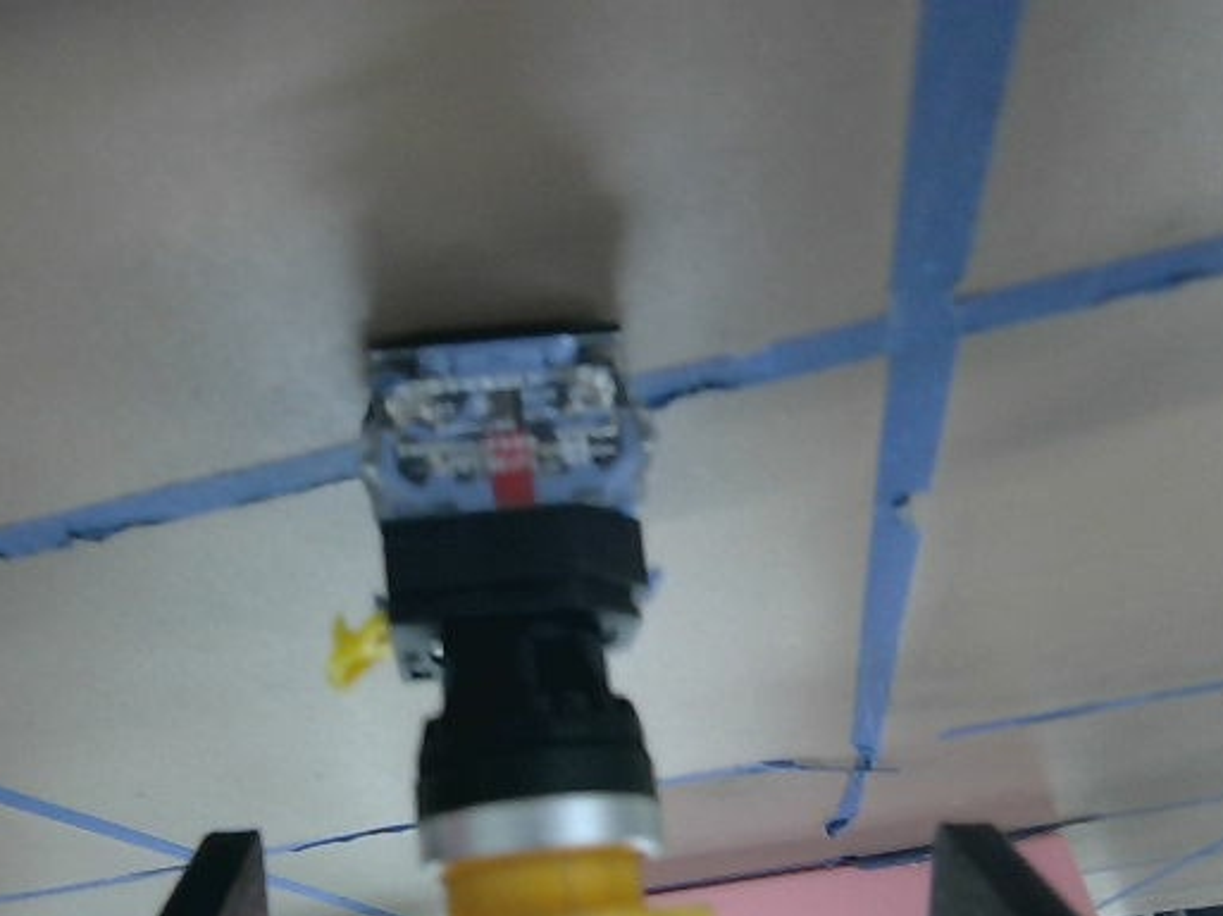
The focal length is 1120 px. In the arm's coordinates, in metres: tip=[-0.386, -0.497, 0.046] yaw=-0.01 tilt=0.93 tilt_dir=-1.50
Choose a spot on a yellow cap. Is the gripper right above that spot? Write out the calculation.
Yellow cap: at (535, 912)
Going straight down, the gripper lands at: (547, 488)
Gap right in the image ≈ -0.009 m
Gap up in the image ≈ 0.029 m, after correcting for the viewing angle (in raw pixels, the point is below the landing spot)
Image right, in the arm's axes = (cos(yaw), sin(yaw)) = (cos(-0.01), sin(-0.01)) = (1.000, -0.010)
Image up, in the arm's axes = (-sin(yaw), cos(yaw)) = (0.010, 1.000)
Move = gap right × image right + gap up × image up = -0.009 × (1.000, -0.010) + 0.029 × (0.010, 1.000) = (-0.009, 0.029) m
Target = tip + move = (-0.386, -0.497) + (-0.009, 0.029) = (-0.395, -0.468) m
Length of the move = √((-0.009)² + 0.029²) = 0.030 m
Lined up (within 0.02 m)? 0.030 ≥ 0.02, so no
